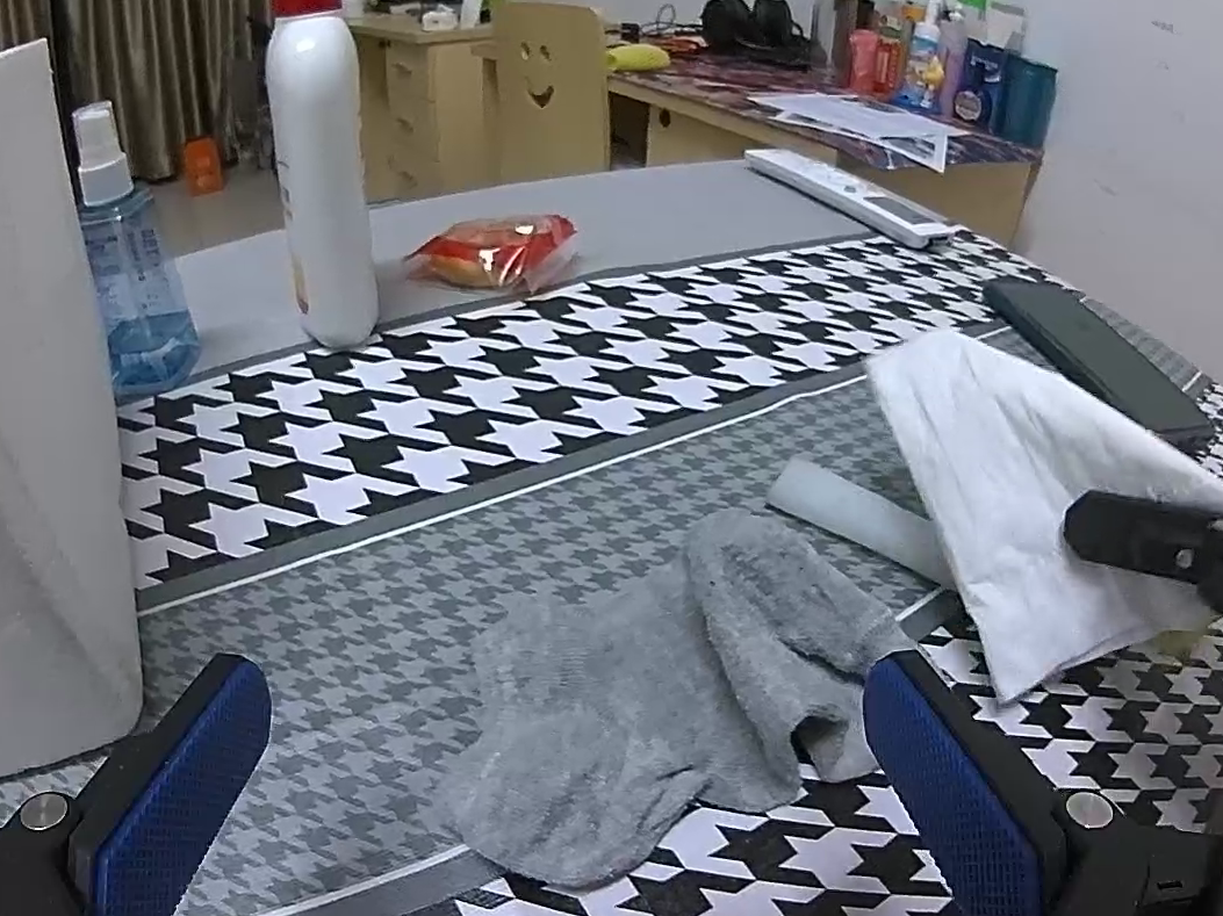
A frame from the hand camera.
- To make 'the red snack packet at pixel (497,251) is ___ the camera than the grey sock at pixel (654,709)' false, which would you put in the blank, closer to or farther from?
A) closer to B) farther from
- A
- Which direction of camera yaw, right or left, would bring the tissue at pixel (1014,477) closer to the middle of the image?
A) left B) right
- B
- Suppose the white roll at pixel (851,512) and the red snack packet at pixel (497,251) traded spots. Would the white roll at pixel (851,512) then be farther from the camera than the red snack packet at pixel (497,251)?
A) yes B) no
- A
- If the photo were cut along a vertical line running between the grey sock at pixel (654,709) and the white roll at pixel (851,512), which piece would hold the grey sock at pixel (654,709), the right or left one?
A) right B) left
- B
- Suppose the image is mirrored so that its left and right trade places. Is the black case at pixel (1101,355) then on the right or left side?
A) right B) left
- B
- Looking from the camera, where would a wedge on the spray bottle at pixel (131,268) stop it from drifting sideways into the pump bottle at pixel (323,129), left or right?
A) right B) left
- A
